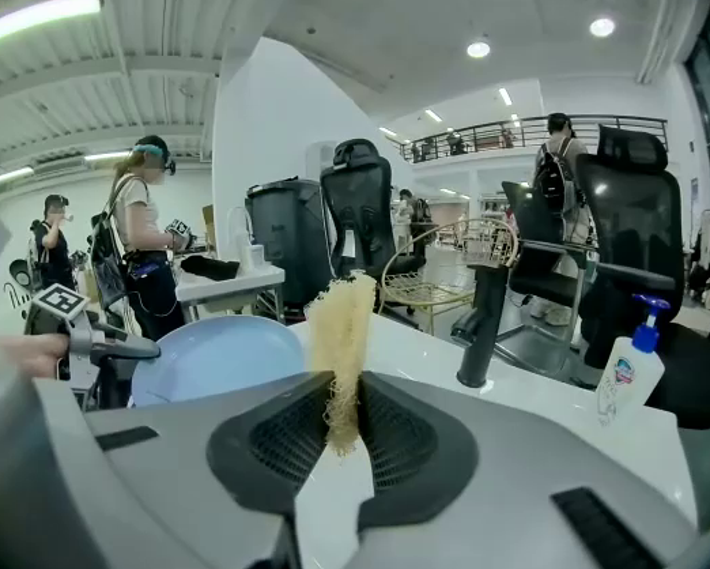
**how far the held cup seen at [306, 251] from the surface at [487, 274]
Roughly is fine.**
not visible

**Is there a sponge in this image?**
yes

